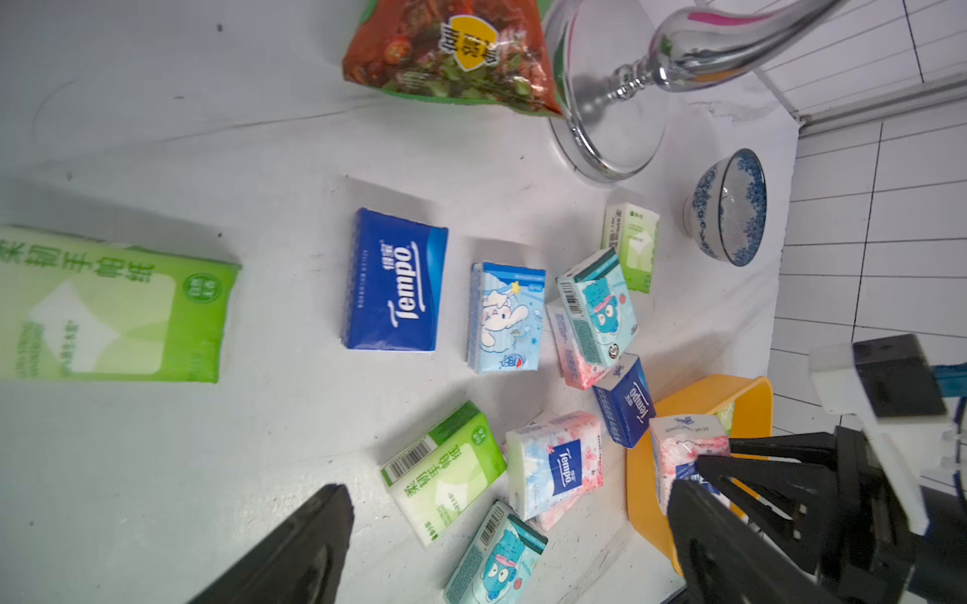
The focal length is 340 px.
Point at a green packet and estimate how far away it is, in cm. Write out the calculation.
Pixel: (105, 305)
Endpoints: (116, 380), (119, 246)
Apparent size = √((119 − 116)² + (380 − 246)²) = 134 px
Actual size ≈ 5.0 cm
Distance = focal length × actual size ÷ apparent size = 340 × 5.0 ÷ 134 = 12.7 cm
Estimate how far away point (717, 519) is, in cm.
7.4
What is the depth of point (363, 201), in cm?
20.6
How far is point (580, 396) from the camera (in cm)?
33.1
